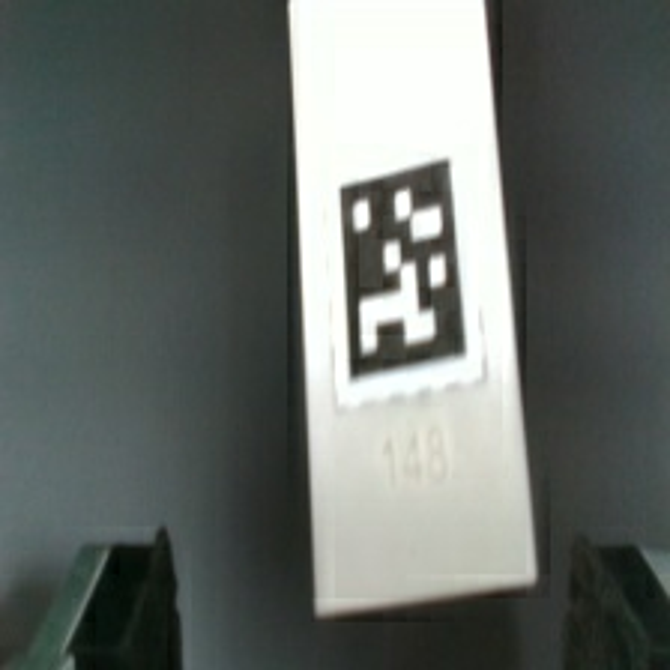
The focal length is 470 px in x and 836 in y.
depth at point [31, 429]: 0.123 metres.
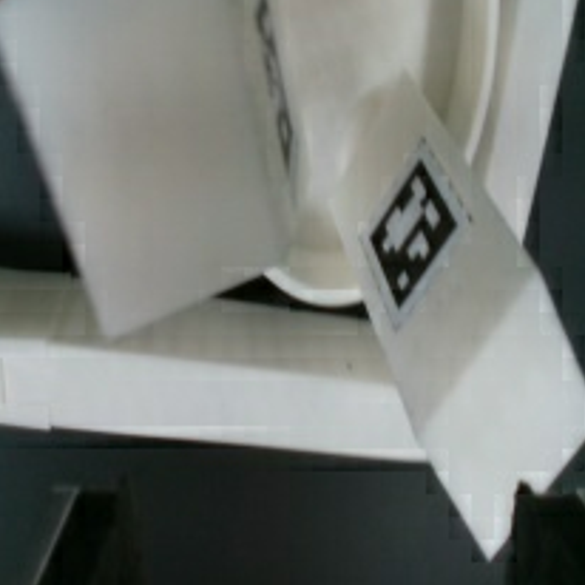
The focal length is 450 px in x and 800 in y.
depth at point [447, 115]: 0.175 metres.
